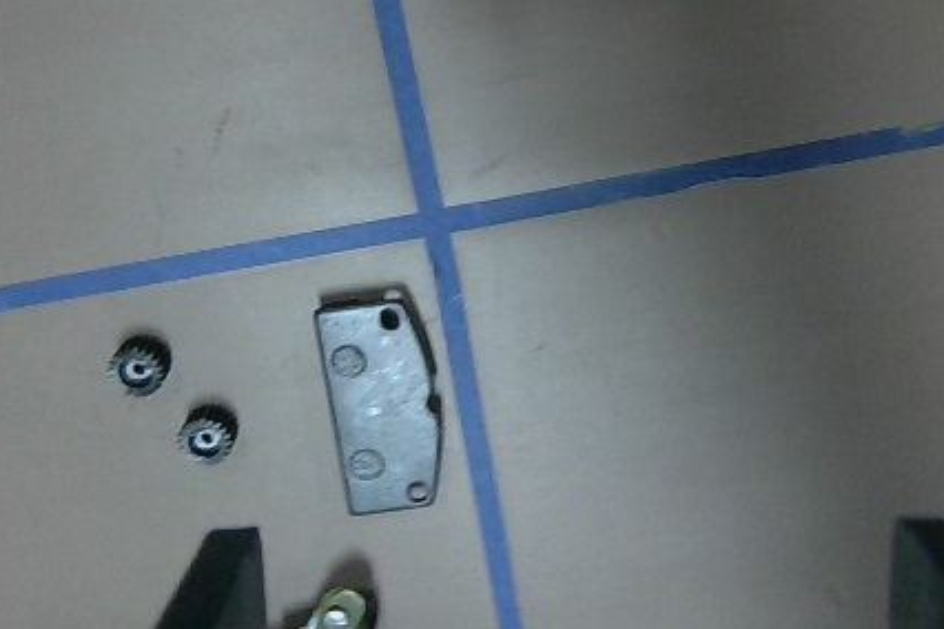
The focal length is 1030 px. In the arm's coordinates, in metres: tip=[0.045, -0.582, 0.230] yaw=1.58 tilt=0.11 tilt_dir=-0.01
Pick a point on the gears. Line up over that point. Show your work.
Gears: at (138, 362)
Spot straight below the gripper: (528, 193)
Gap right in the picture ~ -0.152 m
Gap up in the picture ~ -0.063 m
Picture right, in the arm's axes = (cos(yaw), sin(yaw)) = (cos(1.58), sin(1.58)) = (-0.009, 1.000)
Picture up, in the arm's axes = (-sin(yaw), cos(yaw)) = (-1.000, -0.009)
Move = gap right * picture right + gap up * picture up = -0.152 * (-0.009, 1.000) + (-0.063) * (-1.000, -0.009) = (0.064, -0.151) m
Goal = tip + move = (0.045, -0.582) + (0.064, -0.151) = (0.109, -0.733) m
Length of the move = sqrt(0.064**2 + (-0.151)**2) = 0.164 m
Lined up already (within 0.02 m)? 0.164 >= 0.02, so no
